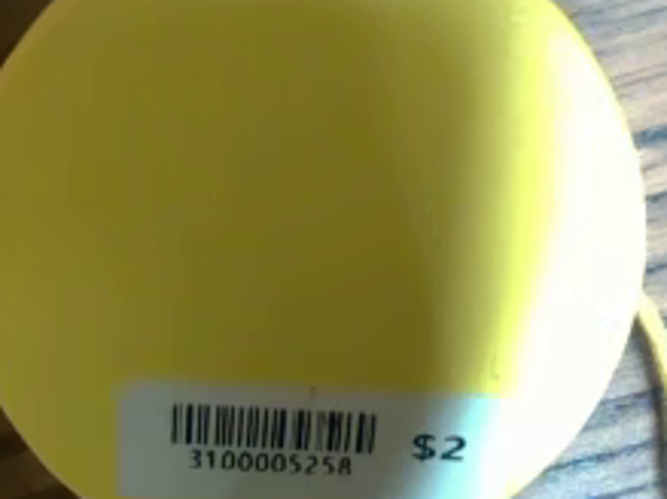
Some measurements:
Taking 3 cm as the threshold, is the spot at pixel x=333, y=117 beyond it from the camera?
Yes.
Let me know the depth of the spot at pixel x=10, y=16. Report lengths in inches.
Roughly 3.0 in.
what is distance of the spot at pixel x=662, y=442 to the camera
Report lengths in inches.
About 3.5 in.
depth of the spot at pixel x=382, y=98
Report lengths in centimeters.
Estimated at 6.7 cm.
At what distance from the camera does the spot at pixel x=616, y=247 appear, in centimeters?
About 7.0 cm from the camera.
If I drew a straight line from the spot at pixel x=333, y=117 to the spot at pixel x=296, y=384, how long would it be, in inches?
Somewhere around 0.8 in.
